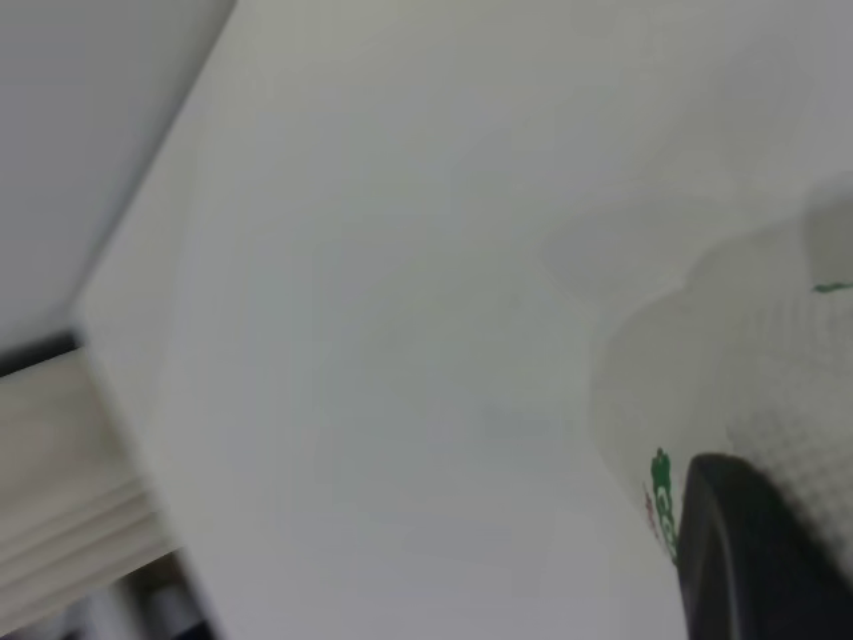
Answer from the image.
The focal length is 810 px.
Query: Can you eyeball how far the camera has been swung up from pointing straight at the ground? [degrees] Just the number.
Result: 49
